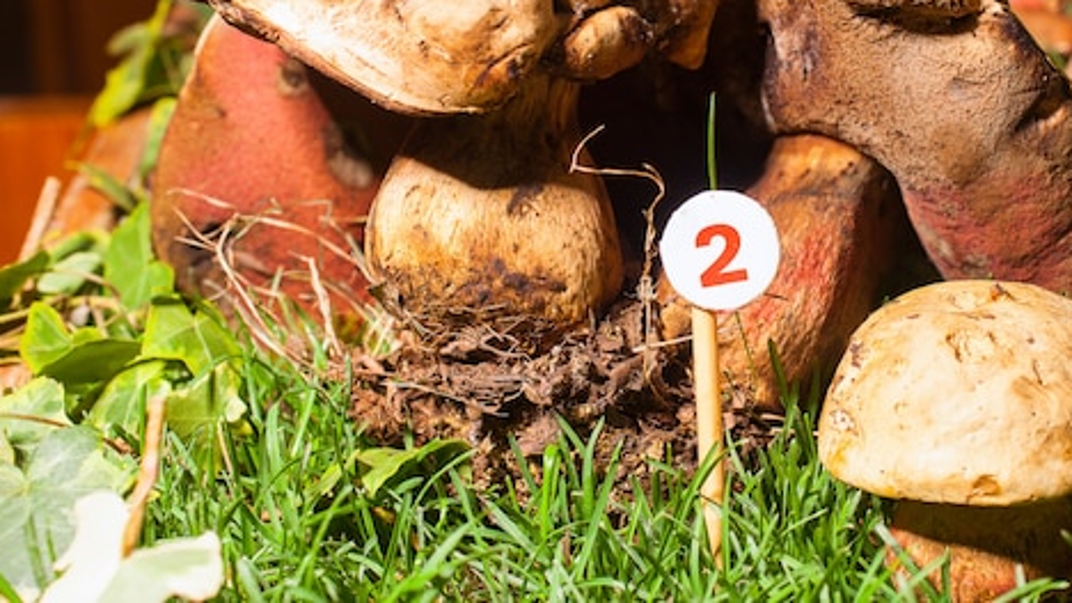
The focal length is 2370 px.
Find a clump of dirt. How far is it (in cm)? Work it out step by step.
Position in the image: (550, 395)
Endpoints: (353, 390), (775, 418)
Size in the image = √((775 - 353)² + (418 - 390)²) = 423 px
Physical size ≈ 11.5 cm
Depth = focal length × physical size / size in the image = 2370 × 11.5 / 423 = 64.4 cm
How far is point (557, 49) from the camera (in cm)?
61.5
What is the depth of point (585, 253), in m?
0.637
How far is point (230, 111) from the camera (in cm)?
71.4
